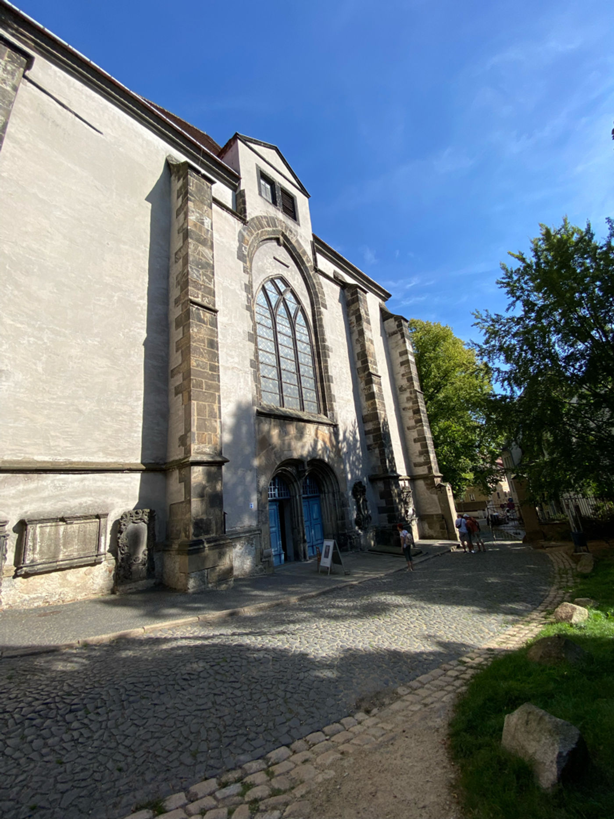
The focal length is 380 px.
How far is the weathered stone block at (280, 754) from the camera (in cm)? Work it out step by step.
Edge pixels: (268, 761), (290, 749)
True span ≈ 17.5 cm
Span in the image = √((290 − 268)² + (761 − 749)²) = 25 px
Distance from the camera = focal length × true span ÷ span in the image = 380 × 17.5 ÷ 25 = 266.0 cm
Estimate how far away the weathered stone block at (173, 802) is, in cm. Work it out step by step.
Edge pixels: (163, 806), (186, 797)
True span ≈ 14.8 cm
Span in the image = √((186 − 163)² + (806 − 797)²) = 25 px
Distance from the camera = focal length × true span ÷ span in the image = 380 × 14.8 ÷ 25 = 225.0 cm
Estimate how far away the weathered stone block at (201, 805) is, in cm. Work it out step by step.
Edge pixels: (186, 811), (215, 800)
True span ≈ 18.7 cm
Span in the image = √((215 − 186)² + (811 − 800)²) = 31 px
Distance from the camera = focal length × true span ÷ span in the image = 380 × 18.7 ÷ 31 = 229.2 cm
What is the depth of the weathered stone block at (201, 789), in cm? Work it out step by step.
Edge pixels: (188, 795), (217, 783)
True span ≈ 19.7 cm
Span in the image = √((217 − 188)² + (795 − 783)²) = 31 px
Distance from the camera = focal length × true span ÷ span in the image = 380 × 19.7 ÷ 31 = 241.5 cm
